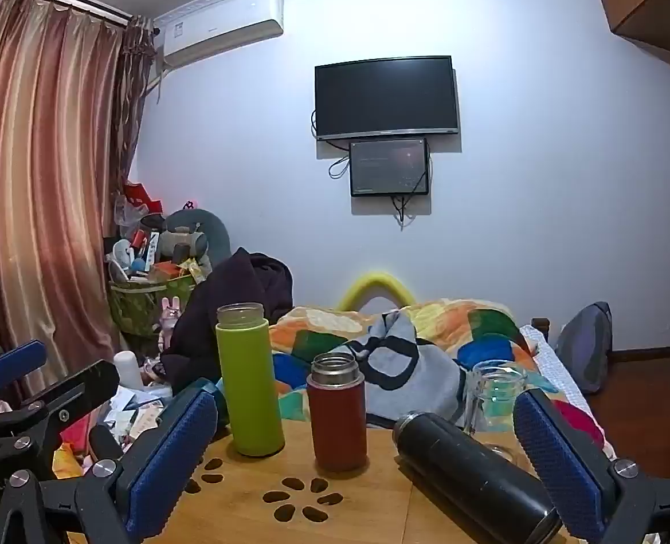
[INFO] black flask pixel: column 476, row 481
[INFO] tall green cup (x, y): column 250, row 381
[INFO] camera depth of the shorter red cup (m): 0.34
